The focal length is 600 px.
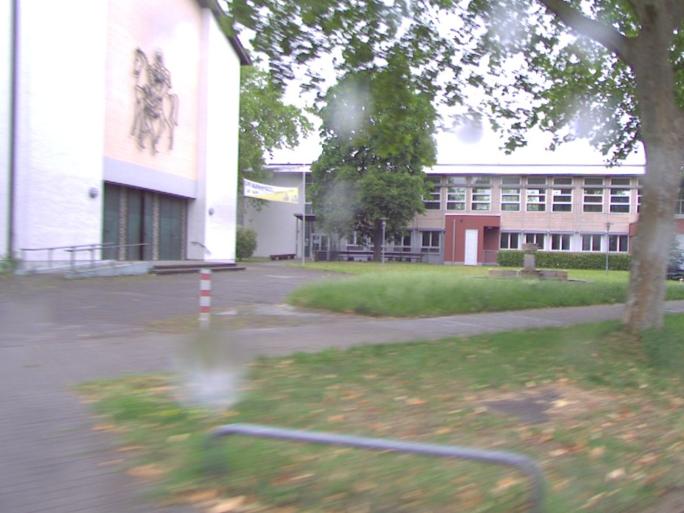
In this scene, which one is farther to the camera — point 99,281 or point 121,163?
point 121,163

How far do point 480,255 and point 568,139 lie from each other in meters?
26.7

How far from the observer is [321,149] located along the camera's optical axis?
156 ft

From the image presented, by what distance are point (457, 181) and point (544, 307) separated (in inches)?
1610

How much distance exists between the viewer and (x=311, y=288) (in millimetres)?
14011

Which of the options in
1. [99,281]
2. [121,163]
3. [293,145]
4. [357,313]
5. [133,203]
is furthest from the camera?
[293,145]

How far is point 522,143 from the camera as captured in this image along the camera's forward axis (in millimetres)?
15459

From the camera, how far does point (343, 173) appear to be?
44.9m

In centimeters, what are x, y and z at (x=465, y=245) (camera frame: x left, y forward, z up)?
(-980, 4633, 78)

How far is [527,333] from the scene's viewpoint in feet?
28.9

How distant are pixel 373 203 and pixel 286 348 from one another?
3597 centimetres

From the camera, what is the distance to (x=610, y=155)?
20.8 m

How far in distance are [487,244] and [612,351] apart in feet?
134

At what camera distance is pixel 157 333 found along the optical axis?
362 inches

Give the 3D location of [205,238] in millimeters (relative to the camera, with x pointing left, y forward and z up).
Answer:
(7052, 31749, 893)

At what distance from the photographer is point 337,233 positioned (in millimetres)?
57175

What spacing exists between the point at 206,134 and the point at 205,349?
25.6 metres

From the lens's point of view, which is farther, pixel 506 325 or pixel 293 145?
pixel 293 145

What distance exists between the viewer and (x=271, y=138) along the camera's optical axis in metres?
53.2

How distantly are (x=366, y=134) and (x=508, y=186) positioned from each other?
51278mm

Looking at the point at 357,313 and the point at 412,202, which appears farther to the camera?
the point at 412,202

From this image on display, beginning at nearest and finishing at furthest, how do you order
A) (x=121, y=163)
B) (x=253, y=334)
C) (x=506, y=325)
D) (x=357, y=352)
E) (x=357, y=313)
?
(x=357, y=352), (x=253, y=334), (x=506, y=325), (x=357, y=313), (x=121, y=163)

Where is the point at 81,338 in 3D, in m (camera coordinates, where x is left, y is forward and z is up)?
(3.57, 8.56, -1.09)
